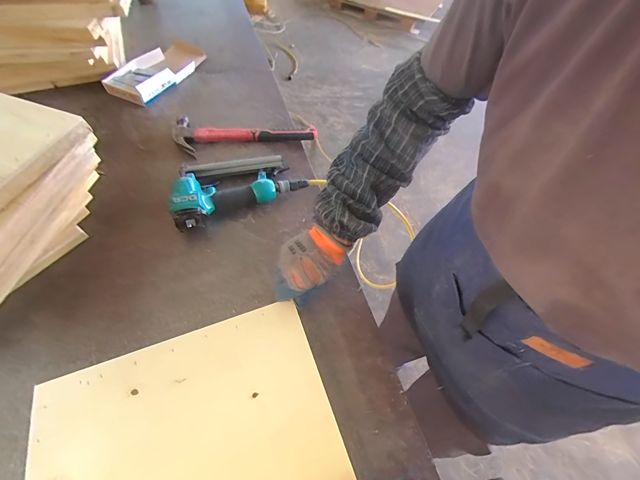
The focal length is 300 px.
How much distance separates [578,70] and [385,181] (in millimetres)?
239

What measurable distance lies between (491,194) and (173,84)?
0.847m

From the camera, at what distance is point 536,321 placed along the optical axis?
0.338 meters

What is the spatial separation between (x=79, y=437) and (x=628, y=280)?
1.943 ft

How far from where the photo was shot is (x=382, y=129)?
1.326ft

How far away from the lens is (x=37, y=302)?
488 millimetres

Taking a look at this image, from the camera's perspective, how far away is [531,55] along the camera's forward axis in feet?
0.769

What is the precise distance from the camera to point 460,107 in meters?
0.367

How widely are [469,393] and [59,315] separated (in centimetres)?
70.1

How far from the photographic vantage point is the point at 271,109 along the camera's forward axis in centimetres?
78.1

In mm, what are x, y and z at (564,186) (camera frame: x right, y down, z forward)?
(195, -43, 236)

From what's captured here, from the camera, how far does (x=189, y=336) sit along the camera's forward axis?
1.456 feet

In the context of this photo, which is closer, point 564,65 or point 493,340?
point 564,65

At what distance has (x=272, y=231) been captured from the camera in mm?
585

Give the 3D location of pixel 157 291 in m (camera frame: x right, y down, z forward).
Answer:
(-0.275, 0.087, 0.501)

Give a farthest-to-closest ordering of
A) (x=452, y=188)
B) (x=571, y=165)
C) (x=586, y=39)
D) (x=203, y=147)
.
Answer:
(x=452, y=188) → (x=203, y=147) → (x=571, y=165) → (x=586, y=39)

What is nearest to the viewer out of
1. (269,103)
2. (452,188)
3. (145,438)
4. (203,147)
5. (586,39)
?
(586,39)

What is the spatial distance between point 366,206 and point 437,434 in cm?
58.8

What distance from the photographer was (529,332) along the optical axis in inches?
13.87

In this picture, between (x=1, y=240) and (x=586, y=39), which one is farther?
(x=1, y=240)

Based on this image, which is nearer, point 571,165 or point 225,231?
point 571,165

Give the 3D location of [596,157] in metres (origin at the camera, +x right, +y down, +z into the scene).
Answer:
(0.196, -0.059, 0.210)

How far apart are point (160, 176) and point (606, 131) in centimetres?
74.3
